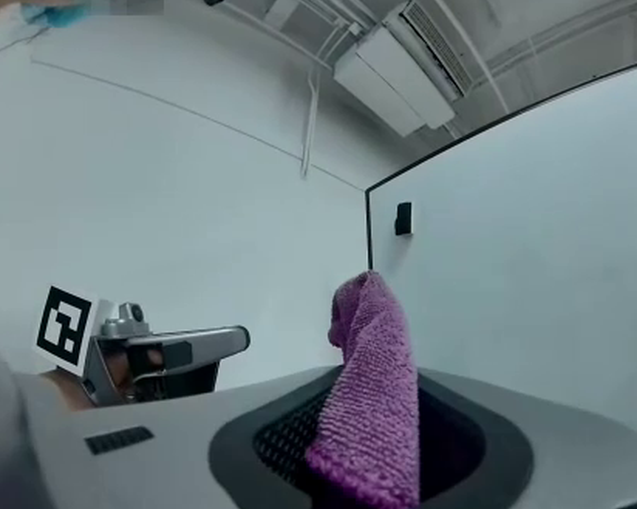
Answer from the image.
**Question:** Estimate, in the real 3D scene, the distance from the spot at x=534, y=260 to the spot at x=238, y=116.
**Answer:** 146.3 centimetres

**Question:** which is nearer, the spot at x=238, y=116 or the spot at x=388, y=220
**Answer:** The spot at x=388, y=220

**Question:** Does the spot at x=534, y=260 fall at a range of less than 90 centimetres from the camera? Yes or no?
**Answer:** Yes

